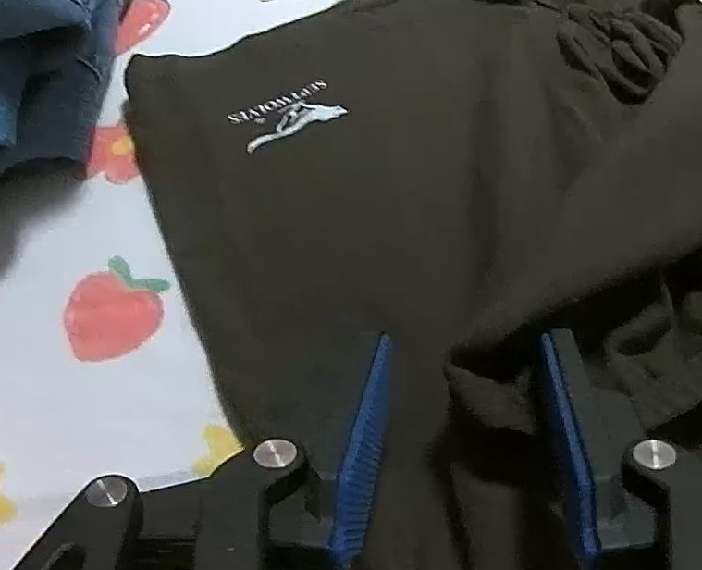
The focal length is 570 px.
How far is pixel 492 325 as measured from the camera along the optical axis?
123mm

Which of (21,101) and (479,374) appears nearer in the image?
(479,374)

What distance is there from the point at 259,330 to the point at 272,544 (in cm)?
9.5

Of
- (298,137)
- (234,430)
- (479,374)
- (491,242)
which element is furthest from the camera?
(298,137)

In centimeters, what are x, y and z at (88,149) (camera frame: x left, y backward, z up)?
(10.6, -20.6, 4.9)

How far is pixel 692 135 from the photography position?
0.516ft

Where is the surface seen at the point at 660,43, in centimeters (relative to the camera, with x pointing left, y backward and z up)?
(-14.1, -21.9, 11.1)

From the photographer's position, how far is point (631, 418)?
8.3 centimetres

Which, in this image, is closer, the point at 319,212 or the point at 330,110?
the point at 319,212

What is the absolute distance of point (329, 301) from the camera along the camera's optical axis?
0.17 m

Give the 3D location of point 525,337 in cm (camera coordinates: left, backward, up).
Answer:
(-3.8, -12.2, -1.2)

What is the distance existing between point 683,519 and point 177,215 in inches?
6.70

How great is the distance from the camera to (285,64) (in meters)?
0.24

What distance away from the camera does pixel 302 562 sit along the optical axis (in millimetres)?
71

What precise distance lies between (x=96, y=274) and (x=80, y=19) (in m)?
0.08

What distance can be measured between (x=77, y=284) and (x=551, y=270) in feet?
0.48

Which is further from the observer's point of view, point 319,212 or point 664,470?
point 319,212

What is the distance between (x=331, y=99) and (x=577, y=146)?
0.327 feet

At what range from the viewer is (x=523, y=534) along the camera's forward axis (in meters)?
0.12

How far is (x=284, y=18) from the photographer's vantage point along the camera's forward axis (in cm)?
27.5

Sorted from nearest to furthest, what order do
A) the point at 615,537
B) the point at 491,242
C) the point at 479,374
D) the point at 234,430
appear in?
the point at 615,537 → the point at 479,374 → the point at 234,430 → the point at 491,242

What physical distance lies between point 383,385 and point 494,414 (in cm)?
2.9

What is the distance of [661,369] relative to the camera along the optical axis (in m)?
0.13
